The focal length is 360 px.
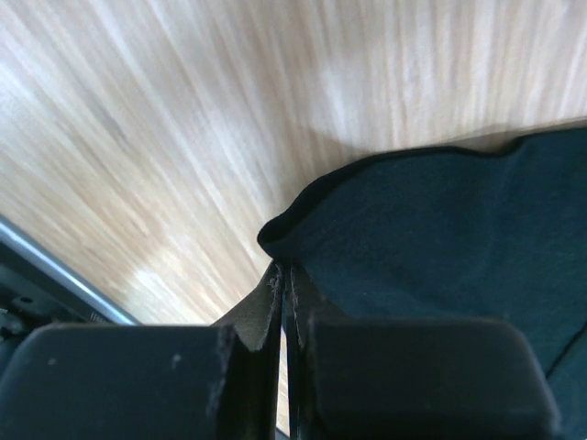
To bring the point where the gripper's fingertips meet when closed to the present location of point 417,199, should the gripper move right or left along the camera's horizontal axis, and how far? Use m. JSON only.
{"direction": "right", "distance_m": 0.062}

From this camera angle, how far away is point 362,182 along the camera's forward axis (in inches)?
6.35

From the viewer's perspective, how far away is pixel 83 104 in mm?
131

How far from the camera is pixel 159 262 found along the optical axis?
20.1cm

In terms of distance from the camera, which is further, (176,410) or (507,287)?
(507,287)

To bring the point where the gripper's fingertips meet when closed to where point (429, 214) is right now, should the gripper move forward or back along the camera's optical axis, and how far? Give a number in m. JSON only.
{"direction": "forward", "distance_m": 0.030}

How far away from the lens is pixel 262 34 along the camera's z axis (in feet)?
0.383

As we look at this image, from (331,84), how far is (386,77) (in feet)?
0.065

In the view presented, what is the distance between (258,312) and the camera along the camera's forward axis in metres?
0.090

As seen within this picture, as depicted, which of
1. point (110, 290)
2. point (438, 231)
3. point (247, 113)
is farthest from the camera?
point (110, 290)

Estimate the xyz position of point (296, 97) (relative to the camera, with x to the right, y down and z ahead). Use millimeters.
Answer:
(1, -46, 133)

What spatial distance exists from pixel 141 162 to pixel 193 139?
26mm

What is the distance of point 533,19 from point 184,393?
0.148 metres

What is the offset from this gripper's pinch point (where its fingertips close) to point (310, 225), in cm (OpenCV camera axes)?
(1.1, -1.6, 2.8)

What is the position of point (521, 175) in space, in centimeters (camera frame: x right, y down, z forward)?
(10.4, -2.1, 16.4)

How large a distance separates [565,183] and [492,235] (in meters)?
0.041

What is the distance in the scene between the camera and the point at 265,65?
124 millimetres

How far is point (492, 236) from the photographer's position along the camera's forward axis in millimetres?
193

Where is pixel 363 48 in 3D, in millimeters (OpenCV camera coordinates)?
(23, -59, 121)

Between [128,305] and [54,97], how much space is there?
0.145 metres

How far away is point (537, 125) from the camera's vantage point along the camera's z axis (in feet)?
0.481

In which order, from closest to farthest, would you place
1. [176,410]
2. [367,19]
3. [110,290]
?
1. [176,410]
2. [367,19]
3. [110,290]

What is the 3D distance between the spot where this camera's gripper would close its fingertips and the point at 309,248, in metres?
0.041

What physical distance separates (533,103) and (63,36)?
0.557 ft

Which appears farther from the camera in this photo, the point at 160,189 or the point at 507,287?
the point at 507,287

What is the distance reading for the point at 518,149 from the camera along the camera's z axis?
15.0 cm
